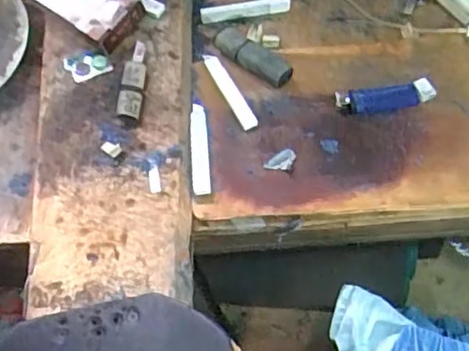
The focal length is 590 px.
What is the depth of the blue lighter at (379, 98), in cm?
58.2
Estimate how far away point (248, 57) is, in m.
0.57
